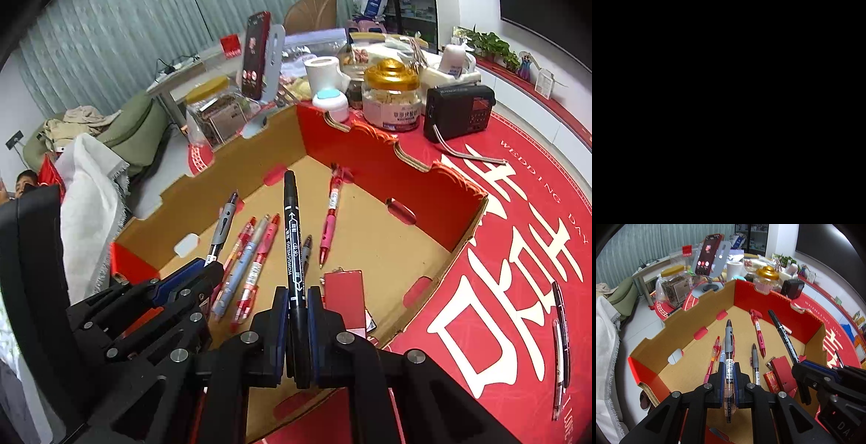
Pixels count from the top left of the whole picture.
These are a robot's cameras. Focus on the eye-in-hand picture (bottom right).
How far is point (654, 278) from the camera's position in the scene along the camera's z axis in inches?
30.38

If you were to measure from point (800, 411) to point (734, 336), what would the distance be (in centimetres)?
20.4

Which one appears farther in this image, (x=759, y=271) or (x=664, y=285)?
(x=664, y=285)

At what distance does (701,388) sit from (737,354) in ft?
0.458

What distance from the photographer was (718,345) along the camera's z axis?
0.212 m

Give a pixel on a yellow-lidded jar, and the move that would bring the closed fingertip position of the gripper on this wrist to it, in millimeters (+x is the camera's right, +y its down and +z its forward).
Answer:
(675,283), offset (-213, -260, 203)

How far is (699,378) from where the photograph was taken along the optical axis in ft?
0.584

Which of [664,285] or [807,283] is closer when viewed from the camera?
[664,285]

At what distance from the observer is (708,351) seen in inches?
8.37

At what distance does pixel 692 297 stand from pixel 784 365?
35.1 cm

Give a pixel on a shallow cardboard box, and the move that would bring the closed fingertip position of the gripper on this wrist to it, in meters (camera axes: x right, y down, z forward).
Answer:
(690, 319), offset (-0.074, -0.075, 0.061)

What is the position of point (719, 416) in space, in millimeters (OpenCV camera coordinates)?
(-15, 127, 137)

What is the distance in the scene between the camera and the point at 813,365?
3.37 inches

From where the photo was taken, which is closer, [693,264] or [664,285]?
[693,264]

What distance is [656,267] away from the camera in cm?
69.8

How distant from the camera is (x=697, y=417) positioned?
0.047 m

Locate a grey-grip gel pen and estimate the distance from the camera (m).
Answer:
(728, 346), 0.134 m

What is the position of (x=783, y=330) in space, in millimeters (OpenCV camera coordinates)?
(71, -12, 120)

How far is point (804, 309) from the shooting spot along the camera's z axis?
328 millimetres

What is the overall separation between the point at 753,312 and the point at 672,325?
206mm
